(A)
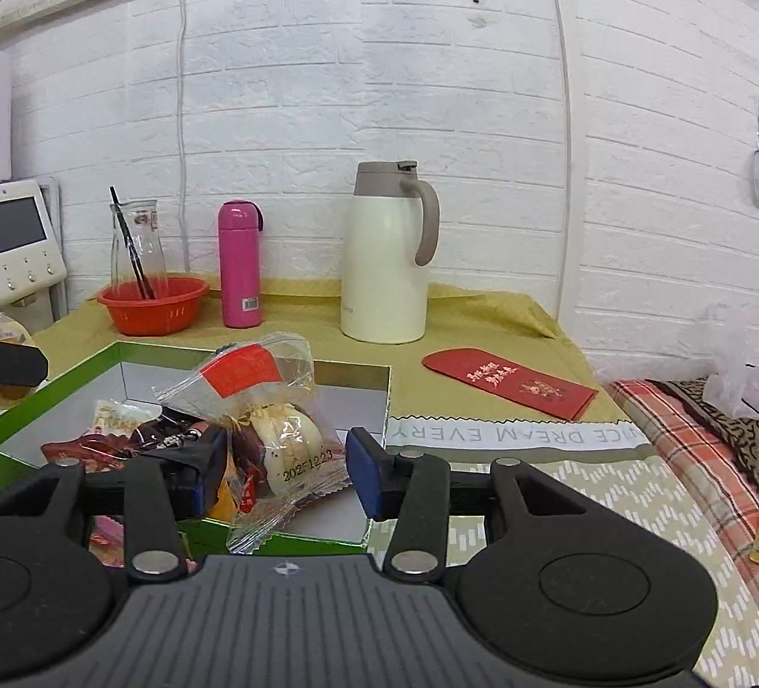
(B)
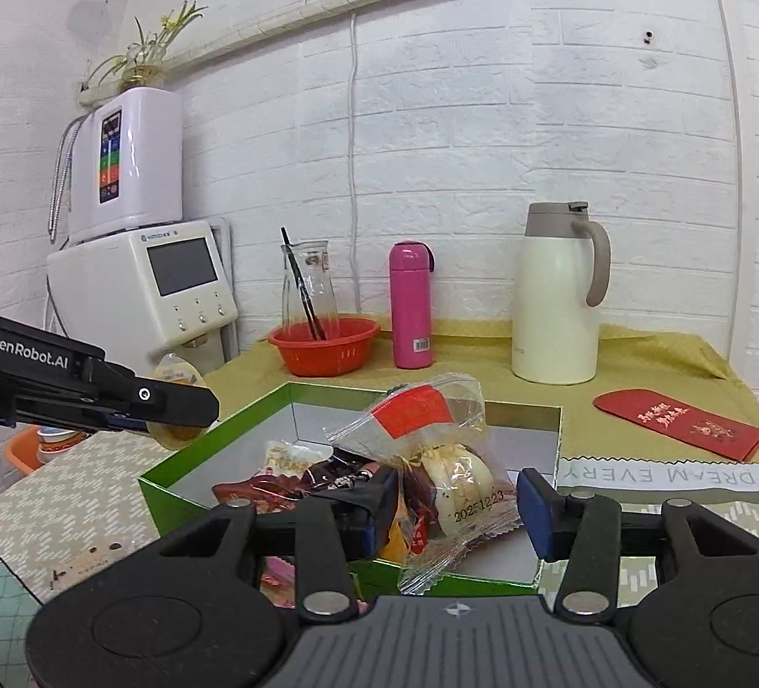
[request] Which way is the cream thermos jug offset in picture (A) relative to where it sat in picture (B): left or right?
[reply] left
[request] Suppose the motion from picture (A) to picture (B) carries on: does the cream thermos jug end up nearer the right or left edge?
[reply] right
